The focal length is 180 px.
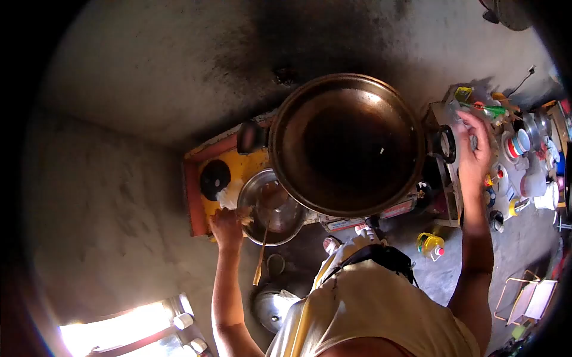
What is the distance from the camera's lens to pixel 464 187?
0.706 ft

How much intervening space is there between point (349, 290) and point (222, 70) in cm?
64.6

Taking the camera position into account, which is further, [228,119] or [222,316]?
[228,119]

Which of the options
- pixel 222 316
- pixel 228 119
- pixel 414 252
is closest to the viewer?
pixel 222 316

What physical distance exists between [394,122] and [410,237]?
119.1 centimetres

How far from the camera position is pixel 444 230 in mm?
1184

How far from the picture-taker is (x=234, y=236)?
1.429 feet

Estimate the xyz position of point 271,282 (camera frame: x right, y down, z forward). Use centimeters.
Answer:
(-23.9, 82.5, 134.3)

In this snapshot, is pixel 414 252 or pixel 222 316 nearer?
pixel 222 316

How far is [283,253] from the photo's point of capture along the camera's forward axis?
1429mm

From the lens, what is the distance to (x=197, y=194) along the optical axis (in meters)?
0.711

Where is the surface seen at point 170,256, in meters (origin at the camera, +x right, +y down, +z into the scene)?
(-0.613, 0.349, 0.652)

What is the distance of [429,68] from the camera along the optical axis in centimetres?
51.0

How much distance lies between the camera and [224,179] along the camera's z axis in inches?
28.37

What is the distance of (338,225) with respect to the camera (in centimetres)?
52.5

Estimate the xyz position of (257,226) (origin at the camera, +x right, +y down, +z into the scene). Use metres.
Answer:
(-0.161, 0.161, 0.656)

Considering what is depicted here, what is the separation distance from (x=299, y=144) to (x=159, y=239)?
0.738 meters

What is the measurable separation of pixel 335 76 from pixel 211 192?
0.662 metres

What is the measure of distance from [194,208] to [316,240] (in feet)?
3.255

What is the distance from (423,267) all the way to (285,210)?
127.3cm

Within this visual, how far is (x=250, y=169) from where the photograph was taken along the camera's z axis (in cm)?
71.8

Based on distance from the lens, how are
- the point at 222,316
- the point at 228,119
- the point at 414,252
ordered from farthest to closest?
the point at 414,252, the point at 228,119, the point at 222,316
